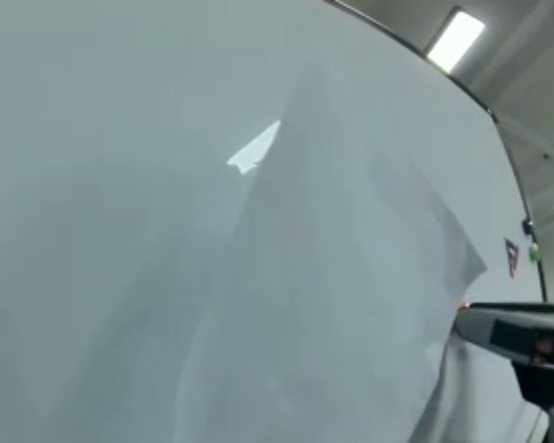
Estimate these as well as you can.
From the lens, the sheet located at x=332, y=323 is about 19 centimeters away.
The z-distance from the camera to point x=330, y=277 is 21 centimeters.
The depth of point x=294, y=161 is 24 centimeters.
